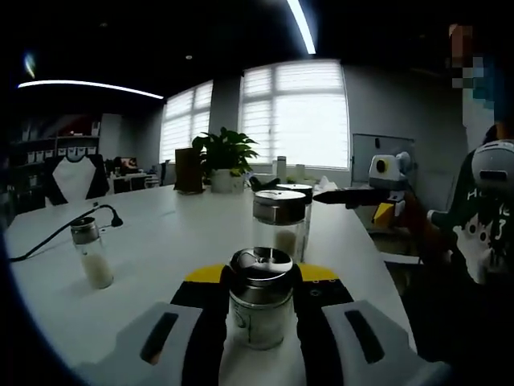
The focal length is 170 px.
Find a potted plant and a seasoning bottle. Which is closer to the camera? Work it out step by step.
Potted plant: pixel (223, 152), depth ≈ 87.3 cm
Seasoning bottle: pixel (279, 209), depth ≈ 15.4 cm
Compare the depths: 15.4 < 87.3
Closer: seasoning bottle
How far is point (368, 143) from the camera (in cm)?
173.2
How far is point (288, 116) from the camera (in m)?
2.315
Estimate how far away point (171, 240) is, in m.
0.305
